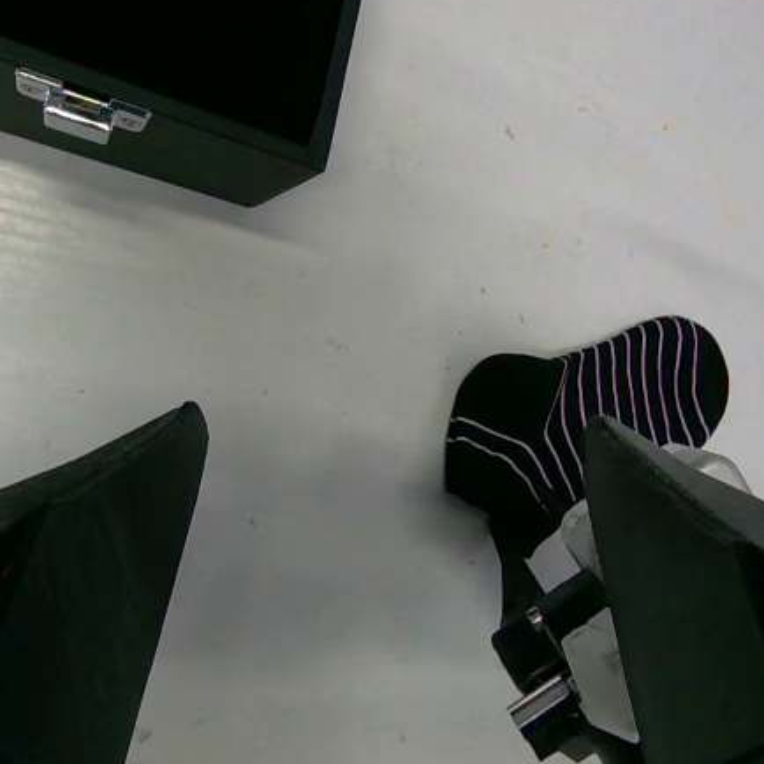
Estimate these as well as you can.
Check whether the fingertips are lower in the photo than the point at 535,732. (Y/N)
N
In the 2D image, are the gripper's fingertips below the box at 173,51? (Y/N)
Y
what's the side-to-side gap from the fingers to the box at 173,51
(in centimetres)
8.1 cm to the left
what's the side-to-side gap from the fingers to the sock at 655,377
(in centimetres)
13.2 cm to the right
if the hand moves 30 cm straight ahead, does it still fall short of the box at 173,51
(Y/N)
N
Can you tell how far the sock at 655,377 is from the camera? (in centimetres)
37.2 cm
